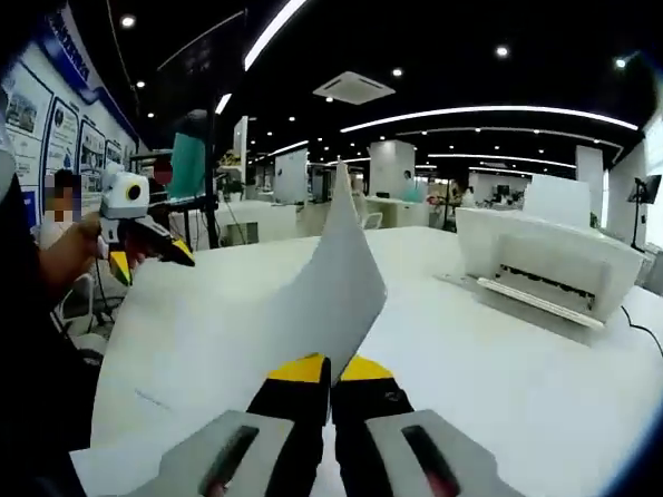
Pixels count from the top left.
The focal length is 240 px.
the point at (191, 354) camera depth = 20.2 cm.
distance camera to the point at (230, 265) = 49.2 cm.
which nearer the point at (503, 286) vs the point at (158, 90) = The point at (503, 286).
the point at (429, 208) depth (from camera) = 369.7 cm.
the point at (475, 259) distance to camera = 43.0 cm.
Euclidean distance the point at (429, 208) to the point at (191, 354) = 401.5 cm.
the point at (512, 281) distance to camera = 37.9 cm.
